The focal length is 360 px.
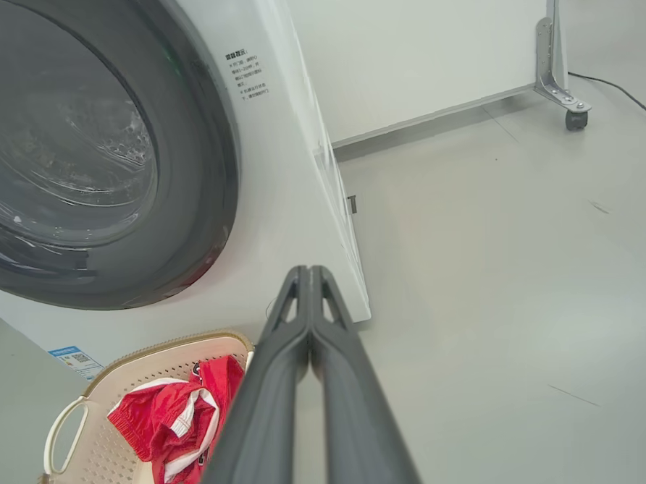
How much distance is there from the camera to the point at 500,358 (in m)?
0.530

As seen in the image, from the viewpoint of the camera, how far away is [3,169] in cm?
44.9

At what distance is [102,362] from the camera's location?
2.102 feet

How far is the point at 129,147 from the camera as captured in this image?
0.432 metres

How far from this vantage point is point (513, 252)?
0.688 meters

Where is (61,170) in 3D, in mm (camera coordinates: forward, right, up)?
(454, -352, 98)

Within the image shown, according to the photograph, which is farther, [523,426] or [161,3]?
[523,426]

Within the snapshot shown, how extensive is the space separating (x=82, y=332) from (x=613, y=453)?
793 millimetres

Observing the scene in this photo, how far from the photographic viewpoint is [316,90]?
1026 mm

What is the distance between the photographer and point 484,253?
0.710 meters

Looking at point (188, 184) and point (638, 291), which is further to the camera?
point (638, 291)

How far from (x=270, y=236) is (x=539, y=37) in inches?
36.95

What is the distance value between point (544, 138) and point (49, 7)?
103.6 centimetres

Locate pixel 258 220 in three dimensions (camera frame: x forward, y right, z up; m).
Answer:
(0.478, -0.088, 0.030)

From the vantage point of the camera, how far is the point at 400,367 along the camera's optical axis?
567 mm

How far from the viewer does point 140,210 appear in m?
0.466

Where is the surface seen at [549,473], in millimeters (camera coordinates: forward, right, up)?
(398, 263, -269)

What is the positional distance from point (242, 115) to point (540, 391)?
51.9 cm

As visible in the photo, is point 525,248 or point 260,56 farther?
point 525,248

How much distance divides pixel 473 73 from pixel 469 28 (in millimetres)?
111

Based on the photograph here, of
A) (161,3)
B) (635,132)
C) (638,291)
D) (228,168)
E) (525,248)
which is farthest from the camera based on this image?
(635,132)

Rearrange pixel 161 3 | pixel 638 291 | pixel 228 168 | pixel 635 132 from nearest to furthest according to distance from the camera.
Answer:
pixel 161 3 < pixel 228 168 < pixel 638 291 < pixel 635 132

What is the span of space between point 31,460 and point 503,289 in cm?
95.8
